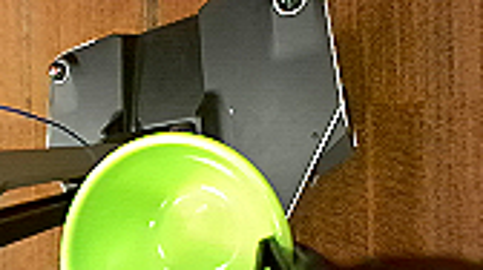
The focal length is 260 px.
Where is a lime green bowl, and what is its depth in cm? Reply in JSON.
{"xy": [173, 208], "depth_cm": 16.7}
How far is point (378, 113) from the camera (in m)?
0.640
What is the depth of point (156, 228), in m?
0.165
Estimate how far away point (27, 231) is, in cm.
30.9
